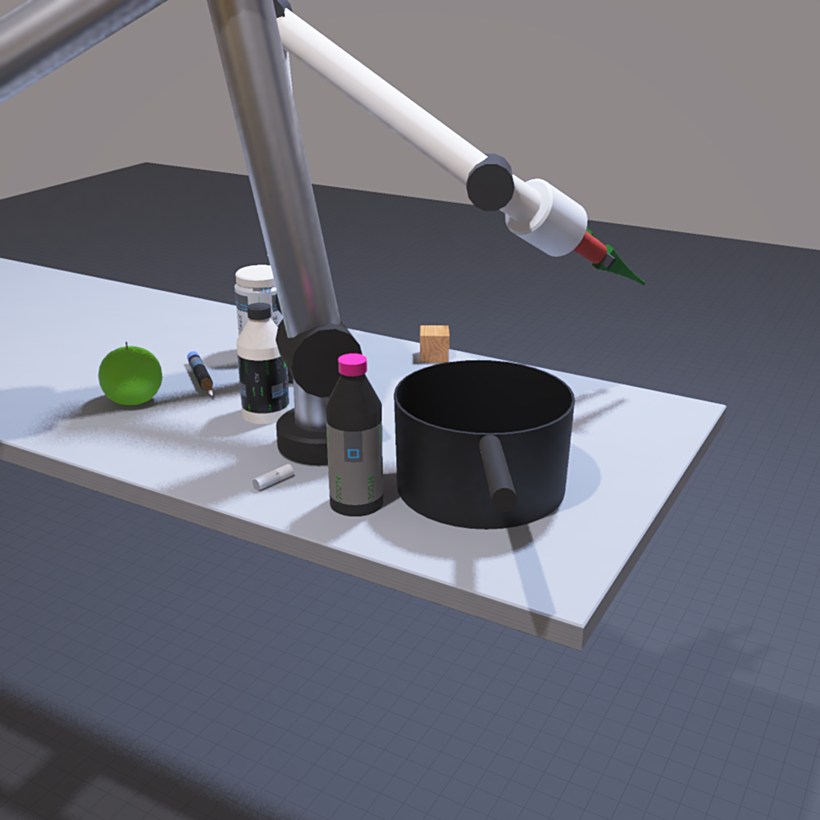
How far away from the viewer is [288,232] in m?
1.10

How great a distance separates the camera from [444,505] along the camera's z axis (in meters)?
1.07

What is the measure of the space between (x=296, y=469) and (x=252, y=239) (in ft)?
14.07

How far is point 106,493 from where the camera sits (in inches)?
47.21

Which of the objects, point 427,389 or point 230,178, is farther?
point 230,178

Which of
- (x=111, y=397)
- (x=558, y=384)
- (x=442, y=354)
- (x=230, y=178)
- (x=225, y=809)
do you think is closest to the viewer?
(x=558, y=384)

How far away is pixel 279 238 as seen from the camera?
3.612 ft

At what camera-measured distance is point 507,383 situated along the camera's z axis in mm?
1207

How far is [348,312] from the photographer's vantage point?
4.29 m

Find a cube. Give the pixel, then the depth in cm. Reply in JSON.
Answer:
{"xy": [434, 343], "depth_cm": 148.5}

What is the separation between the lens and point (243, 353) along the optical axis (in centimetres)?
127.4

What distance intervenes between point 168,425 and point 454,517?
1.432 ft

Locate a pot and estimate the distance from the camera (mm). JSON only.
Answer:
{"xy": [454, 457], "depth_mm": 1044}

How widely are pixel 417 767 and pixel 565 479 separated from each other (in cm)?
103.8

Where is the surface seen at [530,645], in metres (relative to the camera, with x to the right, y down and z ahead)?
(0.274, 0.533, 2.276)

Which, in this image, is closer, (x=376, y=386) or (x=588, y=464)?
(x=588, y=464)

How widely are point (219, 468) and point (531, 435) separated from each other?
39.1 cm

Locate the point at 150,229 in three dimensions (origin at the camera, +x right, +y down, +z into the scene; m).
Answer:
(-1.421, -0.990, 5.510)

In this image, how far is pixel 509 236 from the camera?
5.37 meters
